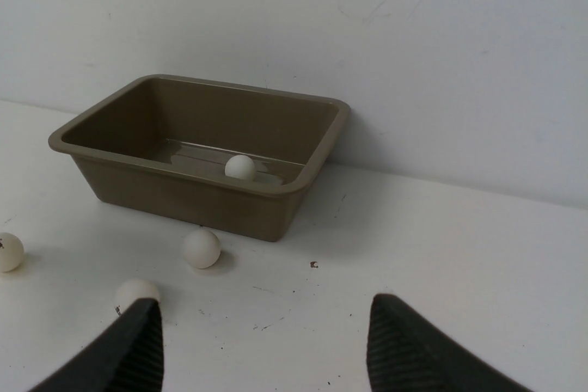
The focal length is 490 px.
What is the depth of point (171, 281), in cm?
50.6
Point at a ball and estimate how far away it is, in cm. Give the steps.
Location: (1, 248)
Edges: (2, 232), (2, 271)
Apparent size = 271 - 232 = 39 px
Actual size ~ 4.0 cm
Distance = focal length * actual size / apparent size = 490 * 4.0 / 39 = 50.3 cm
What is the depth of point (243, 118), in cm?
67.7
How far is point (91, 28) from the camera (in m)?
0.728
